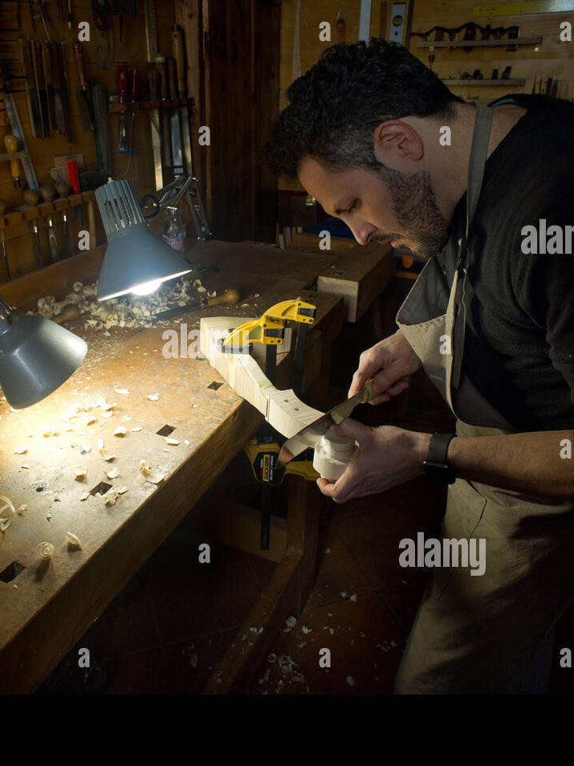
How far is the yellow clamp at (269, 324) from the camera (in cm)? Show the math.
Edges: (231, 350), (310, 302)
Real size across the line of sight ≈ 32.3 cm
Apparent size = √((310 − 231)² + (350 − 302)²) = 92 px
Focal length ≈ 550 px
Distance from the camera = focal length × real size / apparent size = 550 × 32.3 / 92 = 193.1 cm
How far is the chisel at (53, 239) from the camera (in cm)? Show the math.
Edges: (50, 216), (55, 262)
Real size across the line of sight ≈ 23.2 cm
Apparent size = √((55 − 50)² + (262 − 216)²) = 46 px
Distance from the camera = focal length × real size / apparent size = 550 × 23.2 / 46 = 277.4 cm
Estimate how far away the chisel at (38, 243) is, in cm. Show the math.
Edges: (33, 219), (41, 268)
Real size across the line of sight ≈ 24.2 cm
Apparent size = √((41 − 33)² + (268 − 219)²) = 50 px
Distance from the camera = focal length × real size / apparent size = 550 × 24.2 / 50 = 266.2 cm
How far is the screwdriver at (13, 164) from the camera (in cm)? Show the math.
Edges: (7, 133), (20, 189)
Real size across the line of sight ≈ 24.8 cm
Apparent size = √((20 − 7)² + (189 − 133)²) = 57 px
Distance from the camera = focal length × real size / apparent size = 550 × 24.8 / 57 = 239.3 cm
